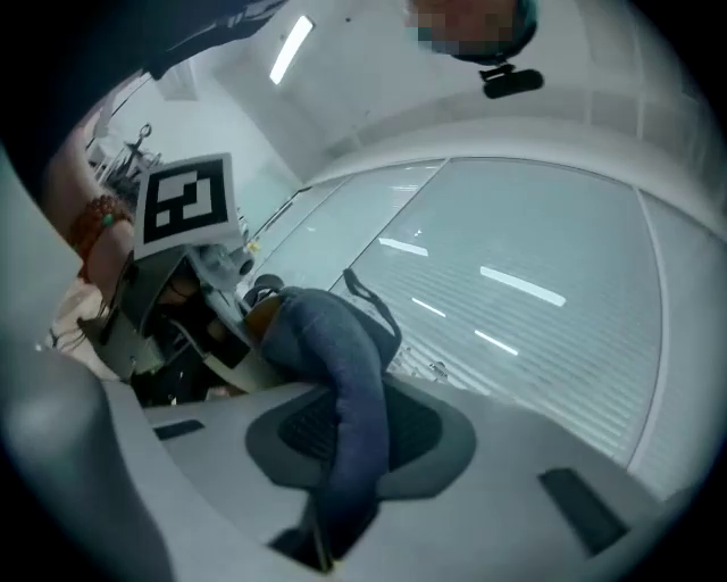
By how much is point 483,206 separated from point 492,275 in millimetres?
346

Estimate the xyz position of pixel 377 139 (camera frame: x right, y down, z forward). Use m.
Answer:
(0.210, -2.296, 2.142)

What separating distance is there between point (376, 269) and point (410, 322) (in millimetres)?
271

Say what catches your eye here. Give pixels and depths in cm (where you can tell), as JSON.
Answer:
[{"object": "bowl", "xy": [262, 313]}, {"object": "cloth", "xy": [347, 398], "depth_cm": 8.1}]

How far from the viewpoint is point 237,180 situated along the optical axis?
2.35 metres

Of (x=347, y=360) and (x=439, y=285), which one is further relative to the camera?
(x=439, y=285)

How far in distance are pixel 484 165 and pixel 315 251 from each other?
43.73 inches

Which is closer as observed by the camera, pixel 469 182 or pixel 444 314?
pixel 444 314

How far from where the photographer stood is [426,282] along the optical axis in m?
0.53

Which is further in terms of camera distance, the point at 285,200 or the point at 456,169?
the point at 285,200

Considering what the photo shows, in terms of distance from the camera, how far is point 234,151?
211.3 cm

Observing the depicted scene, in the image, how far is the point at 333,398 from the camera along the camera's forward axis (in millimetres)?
82

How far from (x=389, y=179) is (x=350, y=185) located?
19.32 inches

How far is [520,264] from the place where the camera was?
0.39m

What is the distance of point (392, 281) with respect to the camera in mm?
606

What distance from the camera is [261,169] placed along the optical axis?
2.50 meters

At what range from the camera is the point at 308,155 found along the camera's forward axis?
2.77 meters

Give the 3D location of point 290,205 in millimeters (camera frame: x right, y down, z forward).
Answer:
(-1226, -1386, 2558)
